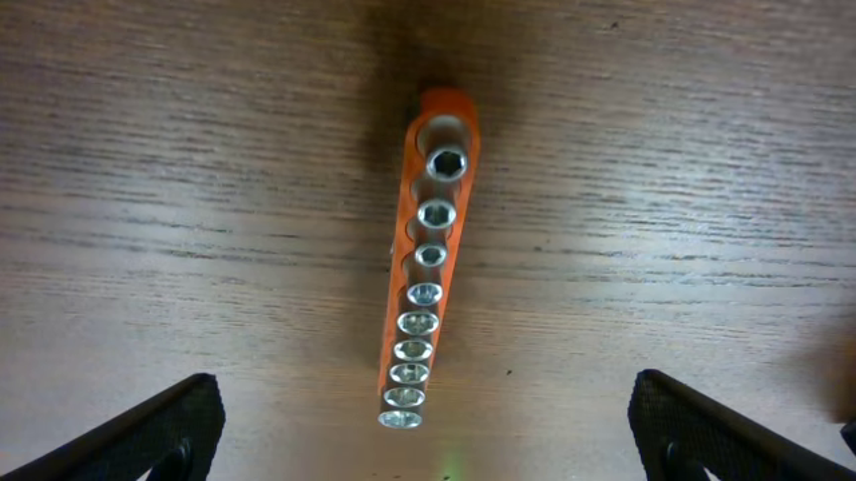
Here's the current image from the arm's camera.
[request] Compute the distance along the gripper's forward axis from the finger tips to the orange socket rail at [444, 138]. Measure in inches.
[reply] 0.6 inches.
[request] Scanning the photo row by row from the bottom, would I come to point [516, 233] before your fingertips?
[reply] No.
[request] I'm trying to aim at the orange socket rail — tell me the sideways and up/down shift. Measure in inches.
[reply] Right by 0.2 inches / up by 2.1 inches.
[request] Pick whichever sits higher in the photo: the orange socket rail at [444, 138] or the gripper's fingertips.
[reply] The orange socket rail at [444, 138].
